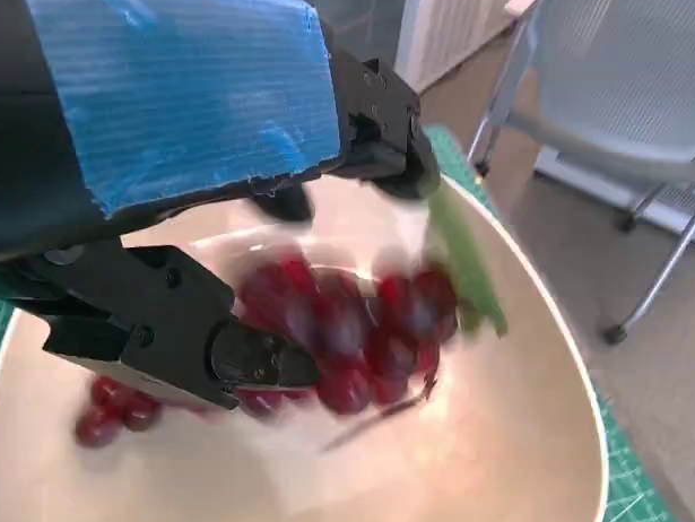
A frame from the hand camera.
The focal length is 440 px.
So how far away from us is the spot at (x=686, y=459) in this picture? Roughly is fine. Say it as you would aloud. Forty inches.
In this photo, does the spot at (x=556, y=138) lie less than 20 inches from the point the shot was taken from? No.
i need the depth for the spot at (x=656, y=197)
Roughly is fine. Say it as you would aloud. Fifty-nine inches.
